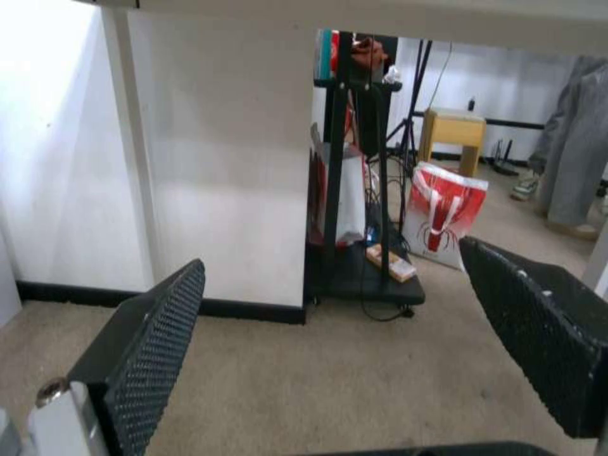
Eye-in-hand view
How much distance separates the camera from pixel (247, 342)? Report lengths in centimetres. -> Roughly 92.5 cm.
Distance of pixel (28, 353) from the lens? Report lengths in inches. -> Roughly 32.9 in.
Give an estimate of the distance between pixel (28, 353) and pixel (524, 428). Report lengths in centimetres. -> Roughly 132.1 cm.
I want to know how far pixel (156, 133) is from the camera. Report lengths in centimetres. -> Roughly 81.5 cm.
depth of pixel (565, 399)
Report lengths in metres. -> Roughly 0.073 m.
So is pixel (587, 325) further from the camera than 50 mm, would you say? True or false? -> True.
